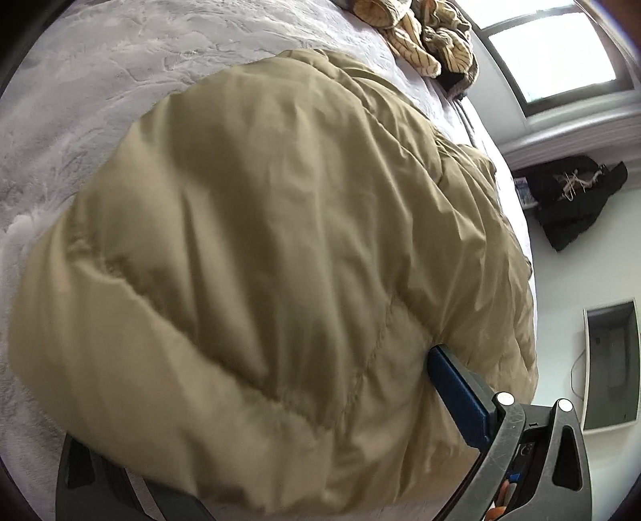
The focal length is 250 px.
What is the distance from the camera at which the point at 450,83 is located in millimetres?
495

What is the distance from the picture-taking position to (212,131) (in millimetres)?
65

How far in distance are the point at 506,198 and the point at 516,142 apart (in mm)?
1142

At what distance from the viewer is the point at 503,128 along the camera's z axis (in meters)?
1.218

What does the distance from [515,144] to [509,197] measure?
1021 mm

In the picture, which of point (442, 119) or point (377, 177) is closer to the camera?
point (377, 177)

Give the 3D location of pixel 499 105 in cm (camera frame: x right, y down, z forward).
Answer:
(118.3, -113.2, 109.2)

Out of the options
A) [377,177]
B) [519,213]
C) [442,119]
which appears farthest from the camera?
[519,213]

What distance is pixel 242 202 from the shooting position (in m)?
0.068

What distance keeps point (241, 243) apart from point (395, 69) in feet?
1.288

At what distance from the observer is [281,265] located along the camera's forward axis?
0.229 ft

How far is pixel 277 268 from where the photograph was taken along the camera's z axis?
0.070 meters

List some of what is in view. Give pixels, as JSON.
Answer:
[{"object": "big tan puffer jacket", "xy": [281, 241]}, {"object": "pale grey bed cover", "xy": [100, 80]}, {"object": "dark coat", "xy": [577, 200]}, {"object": "patterned cream garment", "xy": [421, 40]}]

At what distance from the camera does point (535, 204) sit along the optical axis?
49.32 inches

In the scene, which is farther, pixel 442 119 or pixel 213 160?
pixel 442 119

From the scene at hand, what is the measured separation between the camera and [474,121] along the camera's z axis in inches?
23.78

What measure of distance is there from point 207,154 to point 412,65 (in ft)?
1.835

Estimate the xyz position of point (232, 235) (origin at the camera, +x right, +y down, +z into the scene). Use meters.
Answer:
(-0.027, -0.010, 0.068)
